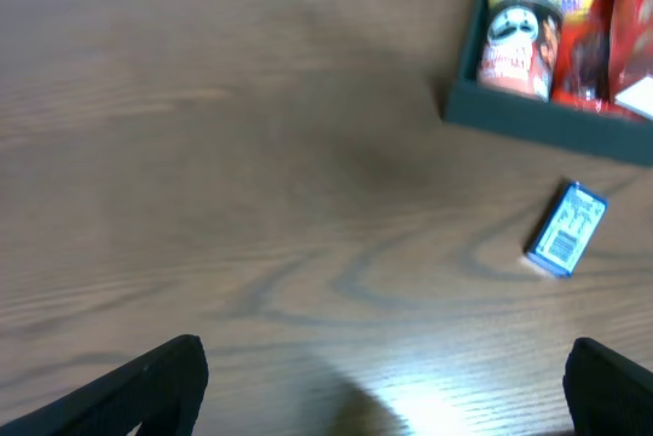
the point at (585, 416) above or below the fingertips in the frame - below
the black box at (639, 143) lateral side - right
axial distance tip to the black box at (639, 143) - 24.9 cm
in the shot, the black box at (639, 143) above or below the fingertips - above
